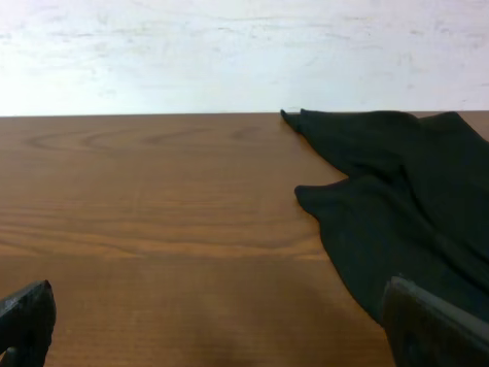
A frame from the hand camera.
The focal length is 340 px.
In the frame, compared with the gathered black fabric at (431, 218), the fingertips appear lower.
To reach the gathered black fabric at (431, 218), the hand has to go right.
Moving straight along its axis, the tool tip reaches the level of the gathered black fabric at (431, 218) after 22 cm.
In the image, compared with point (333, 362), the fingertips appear higher.
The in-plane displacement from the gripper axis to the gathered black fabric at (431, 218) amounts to 22 cm right and 10 cm down.
